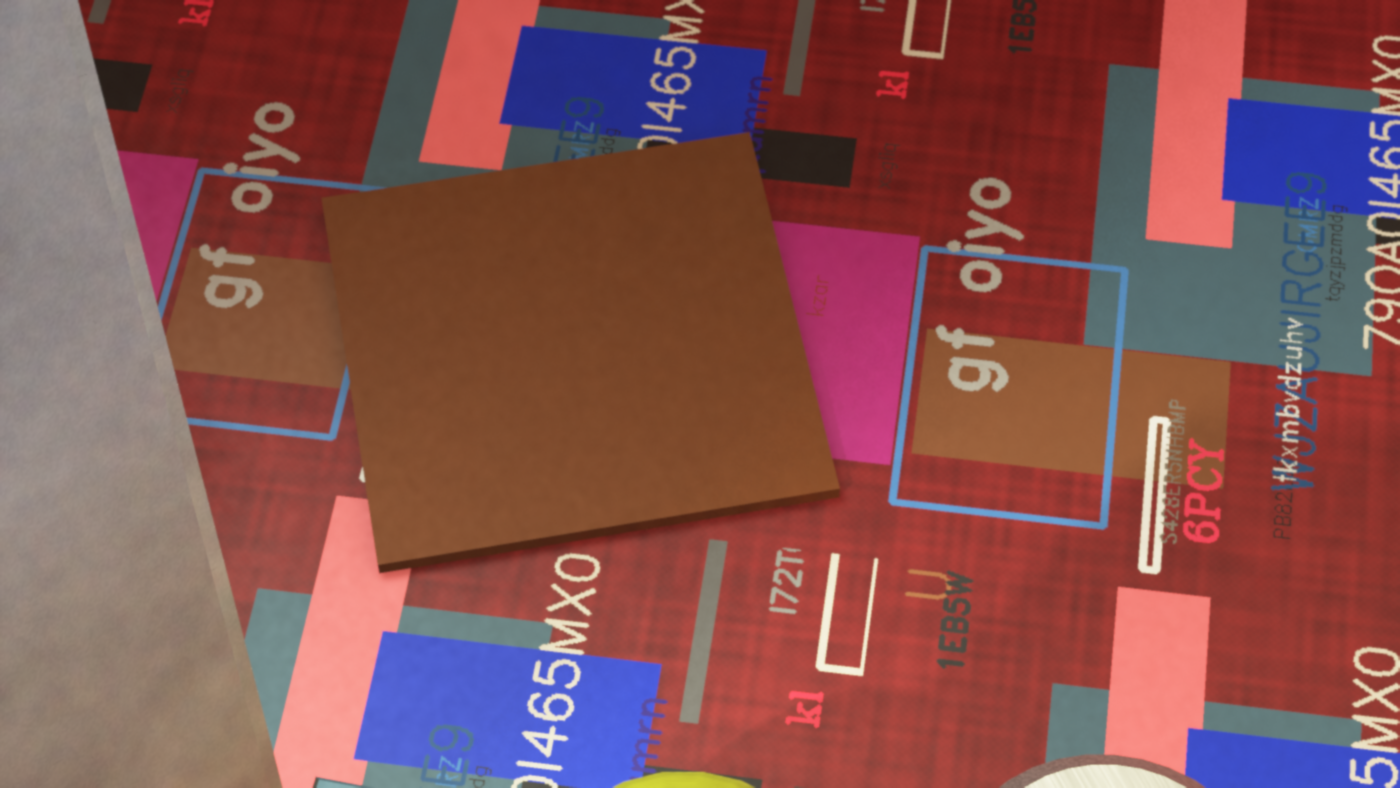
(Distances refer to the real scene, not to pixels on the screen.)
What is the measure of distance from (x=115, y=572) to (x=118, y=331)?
5.6 centimetres

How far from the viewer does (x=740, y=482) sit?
69.8 centimetres

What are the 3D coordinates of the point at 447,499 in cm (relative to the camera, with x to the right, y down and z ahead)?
(-5.6, 2.3, 69.6)

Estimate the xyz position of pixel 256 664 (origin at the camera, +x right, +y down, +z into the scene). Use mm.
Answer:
(-95, 58, 678)

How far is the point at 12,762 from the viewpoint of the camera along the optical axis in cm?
54.0

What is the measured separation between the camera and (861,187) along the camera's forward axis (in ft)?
2.457

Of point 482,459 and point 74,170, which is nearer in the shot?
point 74,170

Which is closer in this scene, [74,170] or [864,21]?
[74,170]

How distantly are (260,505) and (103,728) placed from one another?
14.3cm

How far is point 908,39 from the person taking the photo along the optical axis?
2.541 ft

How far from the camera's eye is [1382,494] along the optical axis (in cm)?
69.9

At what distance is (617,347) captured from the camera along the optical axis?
719 millimetres

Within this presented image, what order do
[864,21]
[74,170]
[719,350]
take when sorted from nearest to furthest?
[74,170], [719,350], [864,21]

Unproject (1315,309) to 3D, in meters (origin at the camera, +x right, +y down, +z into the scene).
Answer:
(0.142, -0.019, 0.727)

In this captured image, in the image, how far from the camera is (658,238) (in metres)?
0.736

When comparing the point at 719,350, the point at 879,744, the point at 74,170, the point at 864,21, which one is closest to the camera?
the point at 74,170

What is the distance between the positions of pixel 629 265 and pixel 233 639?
0.170 meters

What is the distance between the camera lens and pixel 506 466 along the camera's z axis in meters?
0.701

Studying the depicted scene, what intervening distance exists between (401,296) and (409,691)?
0.102 meters

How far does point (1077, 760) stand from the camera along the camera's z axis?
1.690 ft

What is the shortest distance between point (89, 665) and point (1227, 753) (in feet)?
0.813

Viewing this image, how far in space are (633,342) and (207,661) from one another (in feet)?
0.547
